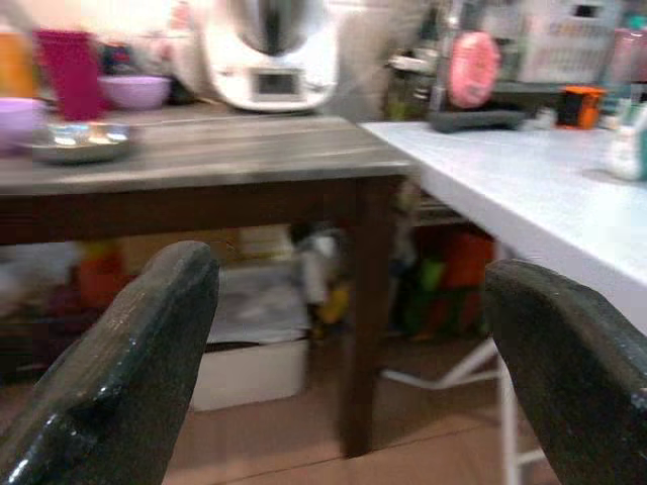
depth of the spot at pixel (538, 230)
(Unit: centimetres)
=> approx. 42.9 cm
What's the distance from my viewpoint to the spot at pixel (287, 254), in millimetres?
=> approx. 1170 mm
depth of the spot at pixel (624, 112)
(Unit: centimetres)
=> approx. 54.6 cm
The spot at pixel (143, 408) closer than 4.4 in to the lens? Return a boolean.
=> true
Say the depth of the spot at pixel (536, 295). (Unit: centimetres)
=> approx. 8.2 cm
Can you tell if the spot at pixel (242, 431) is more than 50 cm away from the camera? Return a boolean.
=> true
